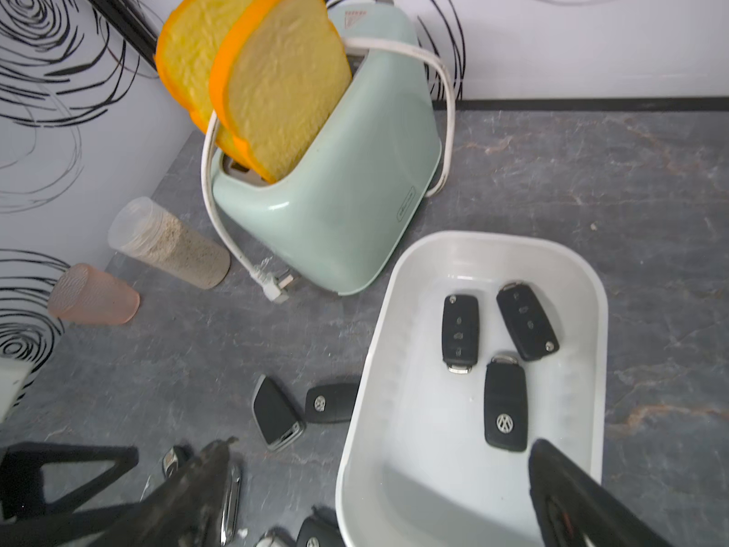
### What distance is the point at [54, 64] from the camera at? Answer in cm. Reply in plain English.
Maybe 52.0 cm.

### Estimate how far from the lens the point at [510, 420] is. Answer in cm. Reply in plain English.
The point at [510, 420] sits about 24.1 cm away.

### Camera-to-point at [38, 504] range? Answer in cm. Reply in plain English.
Somewhere near 24.4 cm.

### What's the depth of the point at [459, 410] in this frame? Answer in cm. Reply in plain English.
Roughly 27.2 cm from the viewpoint.

